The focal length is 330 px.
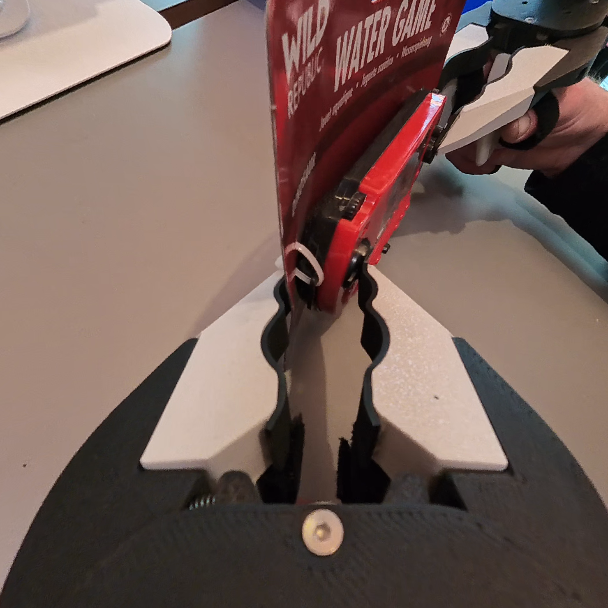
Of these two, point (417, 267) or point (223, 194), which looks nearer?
point (223, 194)

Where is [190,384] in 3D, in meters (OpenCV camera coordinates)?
(-0.026, 0.019, 0.080)

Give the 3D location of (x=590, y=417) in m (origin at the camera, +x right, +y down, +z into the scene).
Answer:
(0.212, 0.084, 0.230)

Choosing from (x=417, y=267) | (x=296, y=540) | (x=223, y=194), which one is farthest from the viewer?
(x=417, y=267)

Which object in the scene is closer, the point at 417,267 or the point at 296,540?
the point at 296,540

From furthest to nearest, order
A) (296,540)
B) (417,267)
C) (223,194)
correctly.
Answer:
(417,267)
(223,194)
(296,540)

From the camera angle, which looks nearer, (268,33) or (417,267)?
(268,33)

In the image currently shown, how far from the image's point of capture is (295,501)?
147 mm

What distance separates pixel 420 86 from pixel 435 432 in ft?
0.571

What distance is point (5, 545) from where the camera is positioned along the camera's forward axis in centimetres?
11.6

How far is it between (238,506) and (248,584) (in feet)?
0.034

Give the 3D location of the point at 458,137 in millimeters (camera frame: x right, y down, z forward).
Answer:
(92, -99, 190)

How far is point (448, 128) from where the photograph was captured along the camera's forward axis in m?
0.190

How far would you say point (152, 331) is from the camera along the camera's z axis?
0.161 metres

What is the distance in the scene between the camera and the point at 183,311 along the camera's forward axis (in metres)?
0.170

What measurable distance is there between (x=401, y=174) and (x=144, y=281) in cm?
13.3

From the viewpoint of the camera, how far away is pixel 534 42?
8.25 inches

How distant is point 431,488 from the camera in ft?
0.206

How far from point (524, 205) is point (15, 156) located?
0.418 m

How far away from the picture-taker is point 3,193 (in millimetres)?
168

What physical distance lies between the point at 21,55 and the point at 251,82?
145mm

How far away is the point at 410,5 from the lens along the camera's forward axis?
11.9 cm

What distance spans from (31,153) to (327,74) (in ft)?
0.564
